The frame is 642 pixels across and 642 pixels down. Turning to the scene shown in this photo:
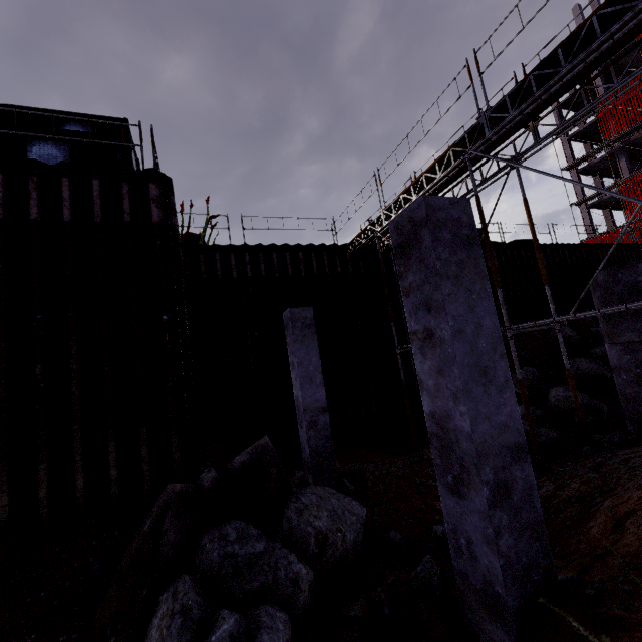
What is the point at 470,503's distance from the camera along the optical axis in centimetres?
286

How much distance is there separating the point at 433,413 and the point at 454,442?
12.9 inches

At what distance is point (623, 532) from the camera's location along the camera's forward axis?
11.0ft

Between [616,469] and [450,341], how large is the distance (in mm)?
4431

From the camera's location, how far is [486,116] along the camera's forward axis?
6.65 m

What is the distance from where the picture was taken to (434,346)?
311 cm

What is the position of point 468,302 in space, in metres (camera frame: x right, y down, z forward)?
(1.40, -0.18, 3.04)

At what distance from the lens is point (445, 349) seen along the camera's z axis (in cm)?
298

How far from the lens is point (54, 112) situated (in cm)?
1090

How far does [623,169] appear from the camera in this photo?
101 feet

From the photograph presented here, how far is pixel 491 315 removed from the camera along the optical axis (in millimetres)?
3105

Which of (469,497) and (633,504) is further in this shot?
(633,504)

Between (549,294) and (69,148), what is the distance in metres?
12.6

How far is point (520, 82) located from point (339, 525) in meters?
8.22

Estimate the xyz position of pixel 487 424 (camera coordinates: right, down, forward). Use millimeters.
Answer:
(1475, 922, 2852)

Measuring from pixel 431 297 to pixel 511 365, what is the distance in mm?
11417

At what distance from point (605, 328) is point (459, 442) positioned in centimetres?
677

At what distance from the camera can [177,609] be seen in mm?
2955

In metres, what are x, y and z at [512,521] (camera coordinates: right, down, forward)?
(1.64, 1.72, 2.76)

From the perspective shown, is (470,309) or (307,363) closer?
(470,309)

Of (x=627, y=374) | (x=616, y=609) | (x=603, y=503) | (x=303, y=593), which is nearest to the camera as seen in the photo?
(x=616, y=609)

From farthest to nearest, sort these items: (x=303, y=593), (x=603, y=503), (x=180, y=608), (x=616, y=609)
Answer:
(x=603, y=503), (x=303, y=593), (x=180, y=608), (x=616, y=609)

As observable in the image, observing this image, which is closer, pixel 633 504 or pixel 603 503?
pixel 633 504
